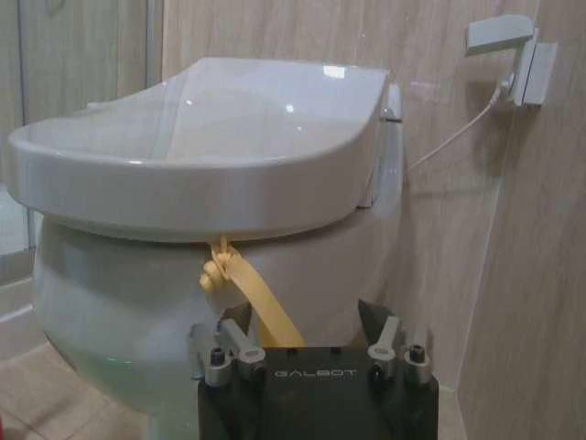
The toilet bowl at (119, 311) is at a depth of 21 centimetres.
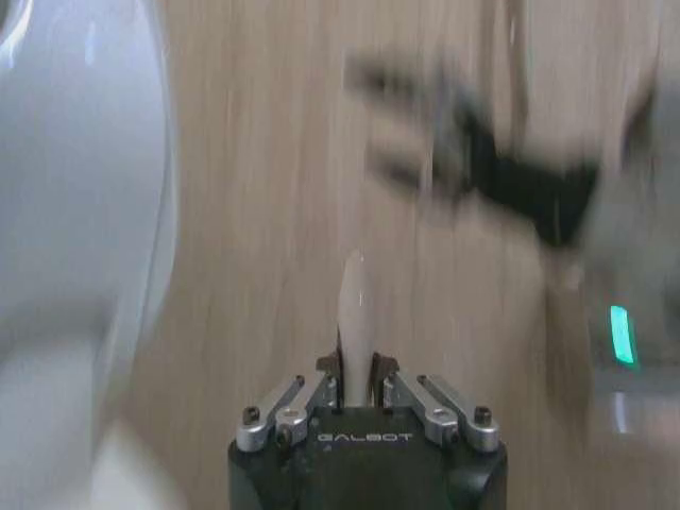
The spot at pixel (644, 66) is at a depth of 44 centimetres.
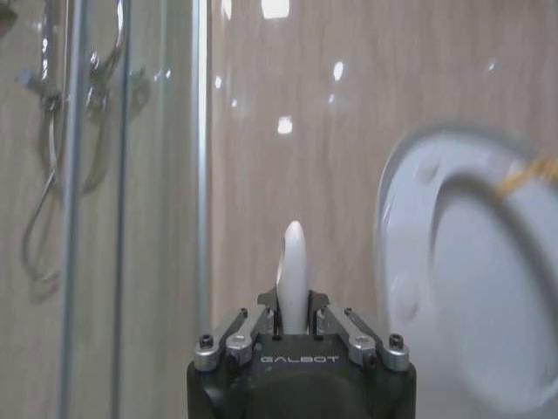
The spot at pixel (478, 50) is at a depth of 79 centimetres.
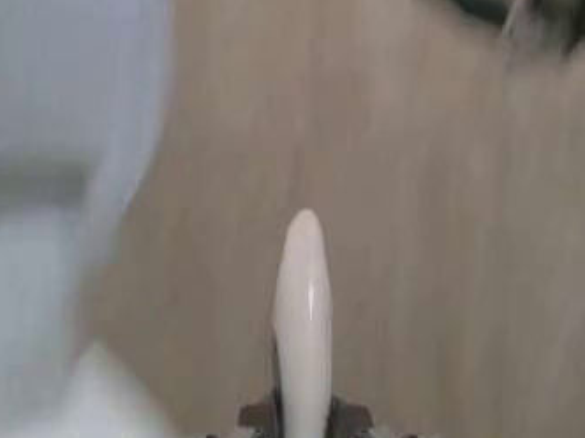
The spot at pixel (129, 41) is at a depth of 25 centimetres.
